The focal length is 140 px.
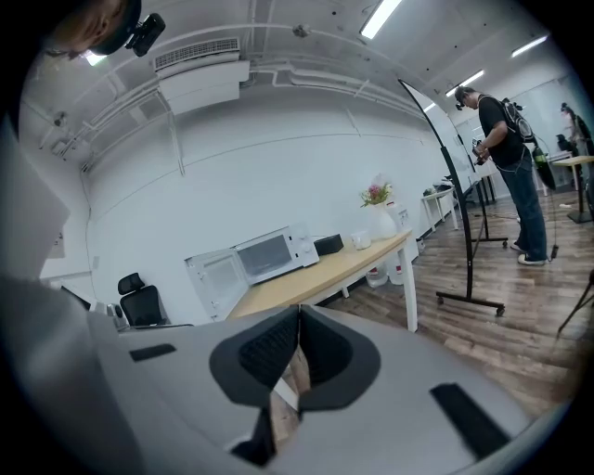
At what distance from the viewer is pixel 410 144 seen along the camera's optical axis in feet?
8.123

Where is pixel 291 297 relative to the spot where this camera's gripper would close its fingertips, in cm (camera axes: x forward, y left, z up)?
(36.8, 2.3, -16.5)

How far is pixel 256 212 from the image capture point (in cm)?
146.8

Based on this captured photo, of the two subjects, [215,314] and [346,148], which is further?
[346,148]

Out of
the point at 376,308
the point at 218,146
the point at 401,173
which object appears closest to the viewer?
the point at 376,308

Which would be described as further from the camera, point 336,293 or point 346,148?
point 346,148

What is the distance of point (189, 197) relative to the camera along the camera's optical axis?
4.180 ft

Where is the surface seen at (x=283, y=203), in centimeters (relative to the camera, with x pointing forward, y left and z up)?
(155.7, 18.9, 37.2)

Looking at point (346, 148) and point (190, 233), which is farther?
point (346, 148)

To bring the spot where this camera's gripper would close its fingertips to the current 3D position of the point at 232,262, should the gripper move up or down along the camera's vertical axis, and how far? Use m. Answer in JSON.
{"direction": "down", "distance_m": 0.080}

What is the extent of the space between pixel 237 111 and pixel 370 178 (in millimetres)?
2211

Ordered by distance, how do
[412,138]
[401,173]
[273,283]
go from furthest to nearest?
[412,138]
[401,173]
[273,283]

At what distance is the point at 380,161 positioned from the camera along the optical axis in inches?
81.46

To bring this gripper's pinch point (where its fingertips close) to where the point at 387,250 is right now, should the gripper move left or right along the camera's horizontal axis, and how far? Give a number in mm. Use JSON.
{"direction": "right", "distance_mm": 435}

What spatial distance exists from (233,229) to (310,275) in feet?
3.574

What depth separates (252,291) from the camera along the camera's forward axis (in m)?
0.679

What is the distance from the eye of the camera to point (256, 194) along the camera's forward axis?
58.29 inches

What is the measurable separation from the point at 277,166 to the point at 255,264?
127.8 centimetres

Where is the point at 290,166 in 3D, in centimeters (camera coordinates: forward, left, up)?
(161.4, 12.5, 86.1)

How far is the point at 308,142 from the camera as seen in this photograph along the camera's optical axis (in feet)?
5.634

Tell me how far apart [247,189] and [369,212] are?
1.662m

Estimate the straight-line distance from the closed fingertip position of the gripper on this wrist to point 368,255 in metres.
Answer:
0.591

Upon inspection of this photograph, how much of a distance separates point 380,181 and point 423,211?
1544 mm

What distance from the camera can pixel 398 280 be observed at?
1378 mm

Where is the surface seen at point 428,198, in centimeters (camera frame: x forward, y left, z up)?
(224.6, -265.6, 79.6)

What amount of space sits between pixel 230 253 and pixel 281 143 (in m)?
1.603

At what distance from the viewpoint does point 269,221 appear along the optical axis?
150.0cm
